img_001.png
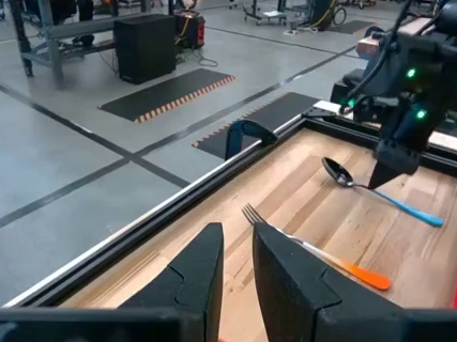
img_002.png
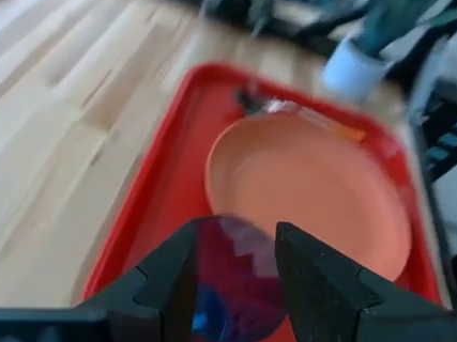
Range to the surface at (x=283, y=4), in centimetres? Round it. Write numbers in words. Seventy-five centimetres.
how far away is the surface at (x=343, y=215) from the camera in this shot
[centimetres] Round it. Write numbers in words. Forty-four centimetres.
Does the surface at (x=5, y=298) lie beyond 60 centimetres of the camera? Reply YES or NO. NO.
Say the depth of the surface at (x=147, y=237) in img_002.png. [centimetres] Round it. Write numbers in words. Thirty-five centimetres.
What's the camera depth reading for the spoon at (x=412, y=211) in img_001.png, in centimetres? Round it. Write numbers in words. Fifty-five centimetres.
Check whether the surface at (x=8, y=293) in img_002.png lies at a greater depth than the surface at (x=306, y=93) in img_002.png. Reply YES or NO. NO.
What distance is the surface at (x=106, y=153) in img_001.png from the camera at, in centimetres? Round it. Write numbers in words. Two hundred thirty-three centimetres.
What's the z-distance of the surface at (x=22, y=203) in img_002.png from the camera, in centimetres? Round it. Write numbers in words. Thirty-three centimetres.
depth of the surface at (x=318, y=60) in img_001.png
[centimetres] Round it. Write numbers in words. Four hundred sixty-one centimetres.
